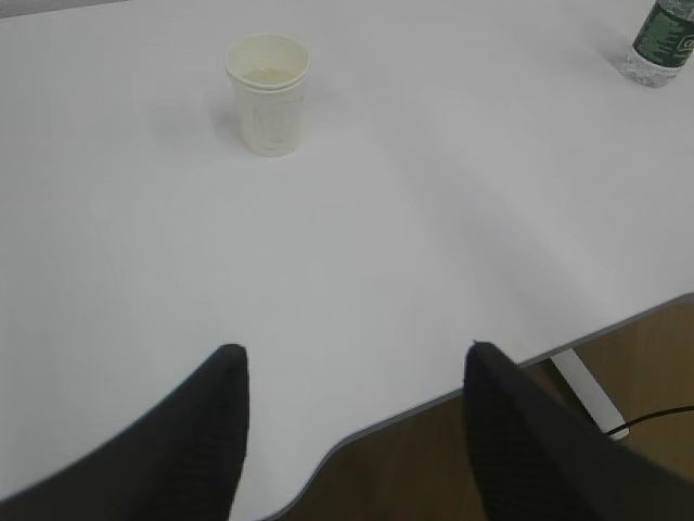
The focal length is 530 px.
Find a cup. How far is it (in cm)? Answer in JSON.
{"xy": [269, 94], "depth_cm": 43.3}
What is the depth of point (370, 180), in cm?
49.4
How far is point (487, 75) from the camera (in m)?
0.604
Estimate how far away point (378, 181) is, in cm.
49.4
